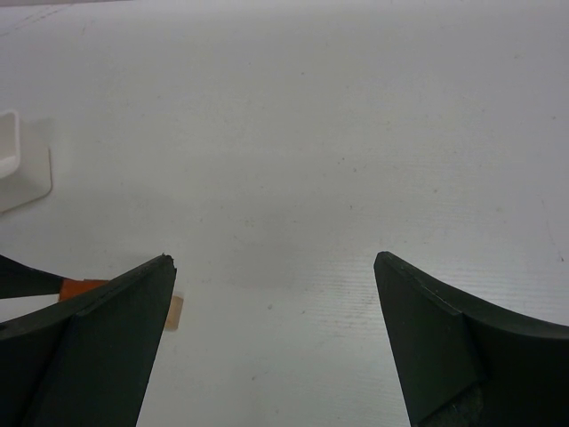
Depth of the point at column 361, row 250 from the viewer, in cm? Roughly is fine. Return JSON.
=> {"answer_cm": 34}
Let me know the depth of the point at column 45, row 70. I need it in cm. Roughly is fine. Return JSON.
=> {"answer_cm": 53}
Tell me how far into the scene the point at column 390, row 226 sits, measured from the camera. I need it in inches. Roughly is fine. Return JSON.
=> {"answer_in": 14}
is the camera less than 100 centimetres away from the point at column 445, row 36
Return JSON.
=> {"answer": true}
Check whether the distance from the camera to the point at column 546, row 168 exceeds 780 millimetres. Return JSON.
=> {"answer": false}
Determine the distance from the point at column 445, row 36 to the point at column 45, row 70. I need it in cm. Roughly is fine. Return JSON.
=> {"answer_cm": 57}
